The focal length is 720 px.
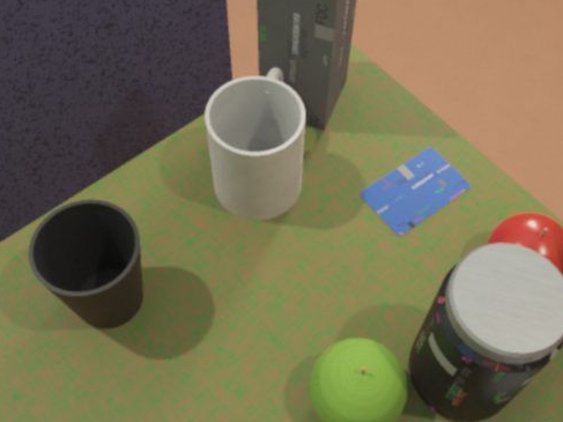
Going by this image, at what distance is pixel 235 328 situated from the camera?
0.56 meters

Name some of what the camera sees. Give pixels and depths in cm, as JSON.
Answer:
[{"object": "mug", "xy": [256, 127], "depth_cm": 62.4}]

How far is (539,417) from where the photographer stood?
1.738 feet

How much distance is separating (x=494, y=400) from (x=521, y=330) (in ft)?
0.27

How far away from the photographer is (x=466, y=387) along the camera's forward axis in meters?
0.46

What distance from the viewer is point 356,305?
1.888 ft

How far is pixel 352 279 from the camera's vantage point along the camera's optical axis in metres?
0.59

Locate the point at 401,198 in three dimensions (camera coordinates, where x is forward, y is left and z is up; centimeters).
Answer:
(62.7, -10.5, 1.1)

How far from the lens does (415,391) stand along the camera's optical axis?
1.770 feet

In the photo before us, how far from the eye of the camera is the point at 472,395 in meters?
0.47

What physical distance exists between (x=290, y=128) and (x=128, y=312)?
198 millimetres

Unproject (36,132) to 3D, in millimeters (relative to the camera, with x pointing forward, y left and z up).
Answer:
(847, 284, 91)

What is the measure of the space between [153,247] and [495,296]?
292 millimetres

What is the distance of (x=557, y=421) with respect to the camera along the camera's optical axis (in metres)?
0.53
